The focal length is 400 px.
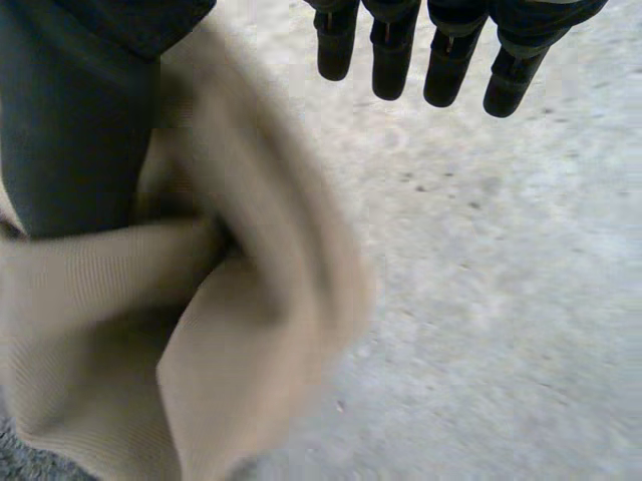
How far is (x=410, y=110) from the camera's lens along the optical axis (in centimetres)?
50.9

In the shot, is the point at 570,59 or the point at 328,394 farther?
the point at 328,394

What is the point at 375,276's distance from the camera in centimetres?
54.4

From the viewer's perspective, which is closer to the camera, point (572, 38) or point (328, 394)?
point (572, 38)

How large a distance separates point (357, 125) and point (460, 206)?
0.172 metres

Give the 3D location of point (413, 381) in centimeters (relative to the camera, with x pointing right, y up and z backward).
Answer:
(13.6, -20.3, -55.6)

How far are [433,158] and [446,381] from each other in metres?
0.306

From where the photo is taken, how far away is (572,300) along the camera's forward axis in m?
0.510

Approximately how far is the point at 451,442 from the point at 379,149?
424 mm

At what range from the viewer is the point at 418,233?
52.8 centimetres

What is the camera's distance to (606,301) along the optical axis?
50.4cm

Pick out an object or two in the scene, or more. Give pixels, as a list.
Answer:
- tan cloth [231, 351]

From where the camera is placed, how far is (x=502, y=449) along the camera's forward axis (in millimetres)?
549

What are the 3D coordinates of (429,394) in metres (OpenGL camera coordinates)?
(0.158, -0.222, -0.555)

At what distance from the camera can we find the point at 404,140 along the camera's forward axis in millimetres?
515

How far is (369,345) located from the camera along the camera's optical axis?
55.8 cm

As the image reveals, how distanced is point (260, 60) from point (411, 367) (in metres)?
0.470
